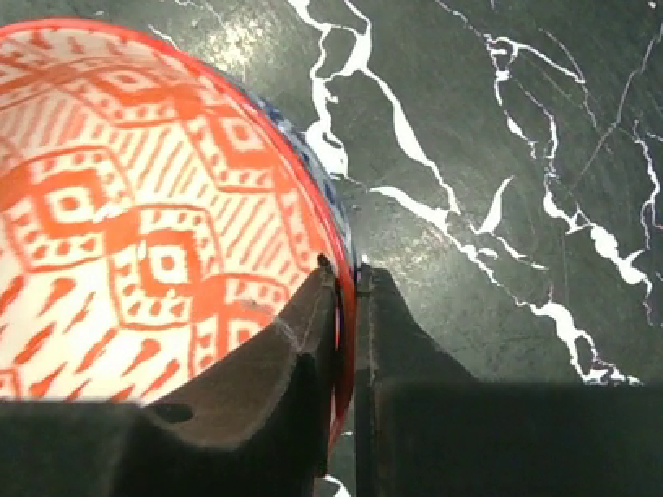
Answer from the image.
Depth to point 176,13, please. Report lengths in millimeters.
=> The depth is 228 mm.
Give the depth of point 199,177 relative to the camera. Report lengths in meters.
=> About 0.177 m from the camera.
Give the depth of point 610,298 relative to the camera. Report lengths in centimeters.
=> The camera is 26.4 cm from point 610,298.
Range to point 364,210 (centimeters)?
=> It's 24.6 cm away.
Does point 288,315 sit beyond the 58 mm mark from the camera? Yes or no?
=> yes
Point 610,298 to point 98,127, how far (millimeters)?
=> That's roughly 193 mm.
